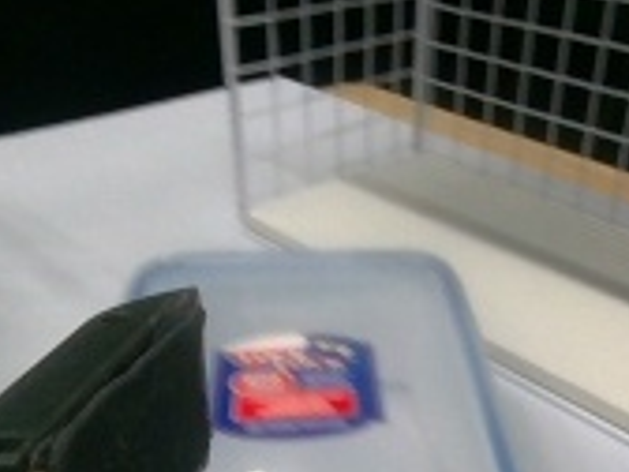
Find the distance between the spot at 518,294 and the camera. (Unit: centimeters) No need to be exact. It's 41 centimeters away.
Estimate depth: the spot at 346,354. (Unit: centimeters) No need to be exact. Roughly 26 centimeters.
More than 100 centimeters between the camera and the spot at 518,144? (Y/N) N.
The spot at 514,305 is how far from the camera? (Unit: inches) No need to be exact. I'd estimate 16 inches.
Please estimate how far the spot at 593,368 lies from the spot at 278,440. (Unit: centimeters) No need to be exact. Roughly 18 centimeters.
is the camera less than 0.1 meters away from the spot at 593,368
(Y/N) N.
